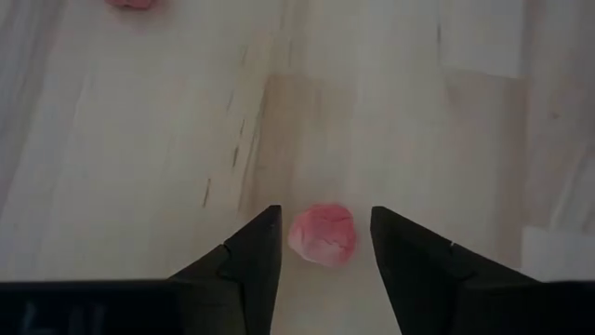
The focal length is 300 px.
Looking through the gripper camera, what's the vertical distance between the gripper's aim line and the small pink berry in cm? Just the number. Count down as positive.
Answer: 1.6
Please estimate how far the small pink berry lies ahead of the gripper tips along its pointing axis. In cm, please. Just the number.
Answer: 1.7
